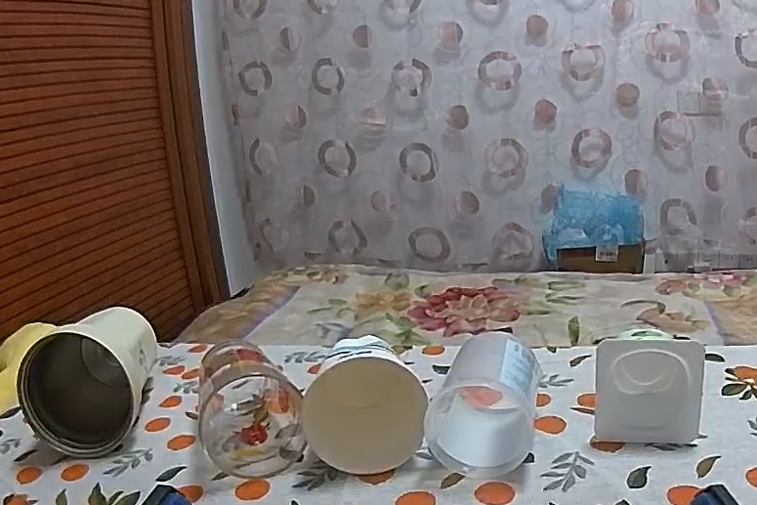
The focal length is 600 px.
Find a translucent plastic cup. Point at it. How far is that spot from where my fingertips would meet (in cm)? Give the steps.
Where the fingertips would meet: at (445, 493), depth ≈ 12.9 cm
Translucent plastic cup: at (483, 409), depth ≈ 31.5 cm
Ahead = object depth - fingertip depth = 31.5 - 12.9 = 18.6 cm
Right of the fingertips ≈ 2.1 cm
Down from the fingertips ≈ 0.7 cm
Total distance = √(ahead² + right² + down²) = √(18.6² + 2.1² + 0.7²) = 18.7 cm
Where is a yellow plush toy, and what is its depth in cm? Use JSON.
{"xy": [0, 392], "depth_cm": 58.7}
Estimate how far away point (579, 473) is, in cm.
31.7
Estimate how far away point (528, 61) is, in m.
2.02
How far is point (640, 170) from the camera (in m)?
2.07
